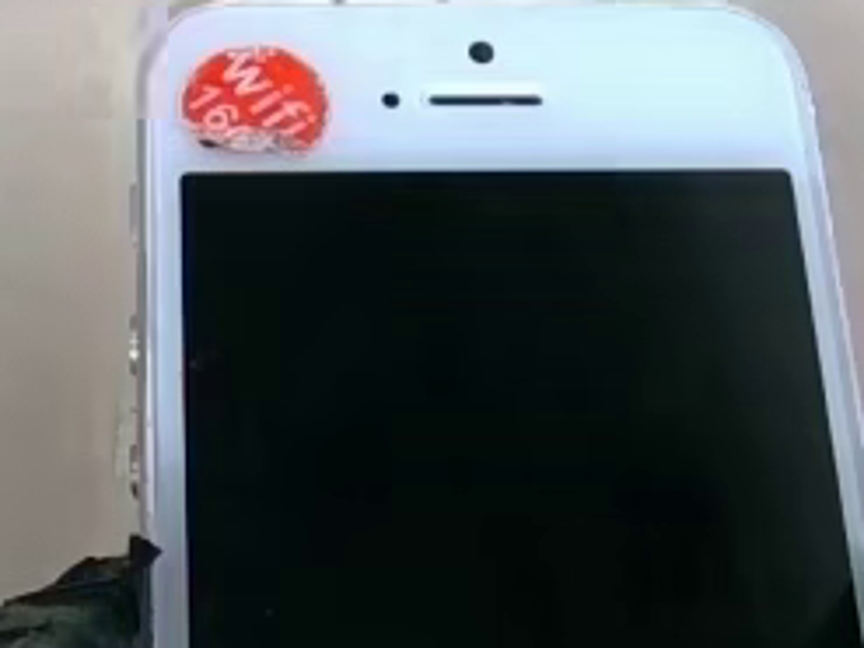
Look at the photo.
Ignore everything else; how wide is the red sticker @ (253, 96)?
~12 mm
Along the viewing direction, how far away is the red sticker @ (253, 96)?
~113 mm
